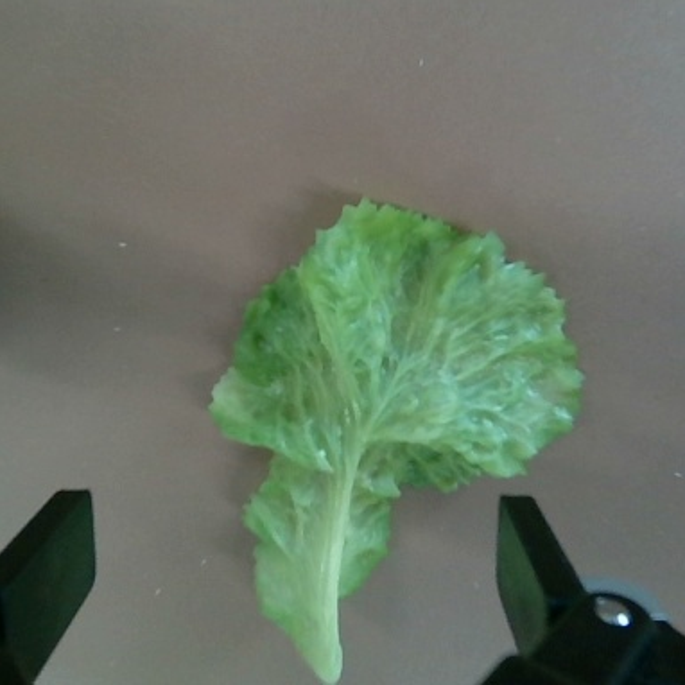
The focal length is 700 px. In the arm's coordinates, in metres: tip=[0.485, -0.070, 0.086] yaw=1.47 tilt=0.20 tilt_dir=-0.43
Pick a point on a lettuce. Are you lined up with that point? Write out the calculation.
Lettuce: at (404, 357)
Going straight down, the gripper lands at: (326, 372)
Error right in the image ≈ 0.026 m
Error up in the image ≈ 0.006 m
Image right, in the arm's axes = (cos(yaw), sin(yaw)) = (cos(1.47), sin(1.47)) = (0.101, 0.995)
Image up, in the arm's axes = (-sin(yaw), cos(yaw)) = (-0.995, 0.101)
Move = error right × image right + error up × image up = 0.026 × (0.101, 0.995) + 0.006 × (-0.995, 0.101) = (-0.003, 0.026) m
New position = tip + move = (0.485, -0.070) + (-0.003, 0.026) = (0.482, -0.044) m
Distance to move = √((-0.003)² + 0.026²) = 0.026 m
Lined up (within 0.02 m)? 0.026 ≥ 0.02, so no
